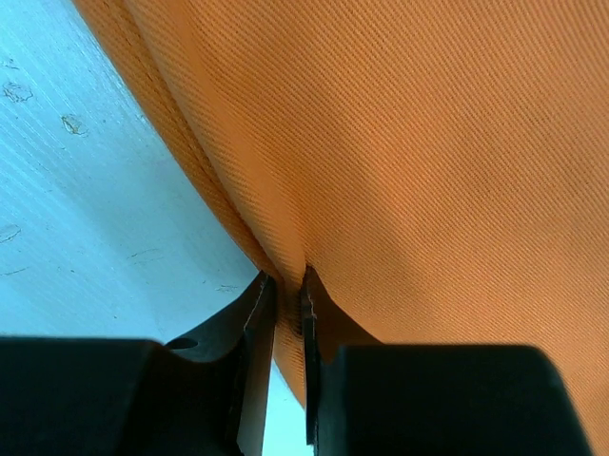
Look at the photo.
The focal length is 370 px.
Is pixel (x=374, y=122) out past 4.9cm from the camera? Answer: yep
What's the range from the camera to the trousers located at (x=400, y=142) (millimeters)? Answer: Approximately 121mm.
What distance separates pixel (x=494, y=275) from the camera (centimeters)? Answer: About 15.1cm.
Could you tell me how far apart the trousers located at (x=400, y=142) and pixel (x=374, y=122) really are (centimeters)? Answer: Estimated: 1.2cm.
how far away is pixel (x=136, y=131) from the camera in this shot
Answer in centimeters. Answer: Its depth is about 11.3cm.
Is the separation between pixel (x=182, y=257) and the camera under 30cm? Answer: yep
